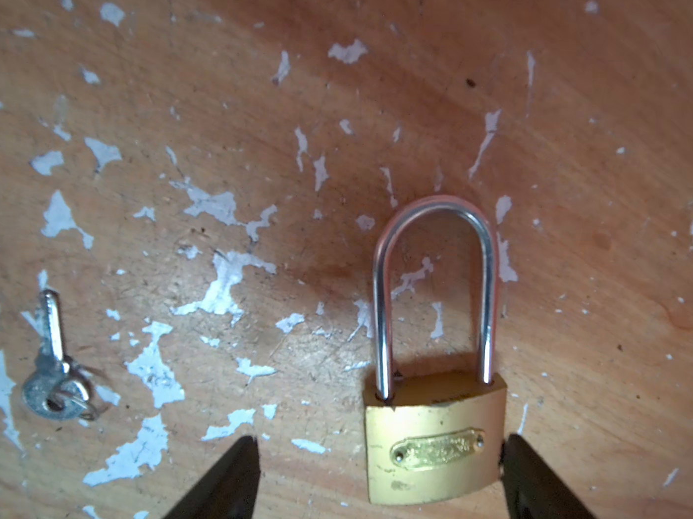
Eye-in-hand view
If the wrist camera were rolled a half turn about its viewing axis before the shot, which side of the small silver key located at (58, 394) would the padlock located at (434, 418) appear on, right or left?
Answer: left
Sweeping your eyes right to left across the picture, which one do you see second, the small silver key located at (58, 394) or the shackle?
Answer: the small silver key
